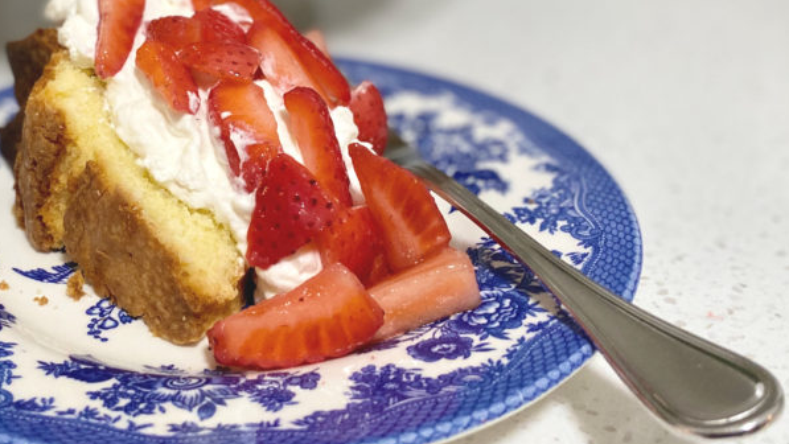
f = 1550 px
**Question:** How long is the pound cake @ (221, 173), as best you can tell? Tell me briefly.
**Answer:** close to 5.2 inches

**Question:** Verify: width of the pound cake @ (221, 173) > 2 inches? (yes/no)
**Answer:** Yes.

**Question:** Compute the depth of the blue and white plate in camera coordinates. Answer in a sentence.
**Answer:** That's 14.6 inches.

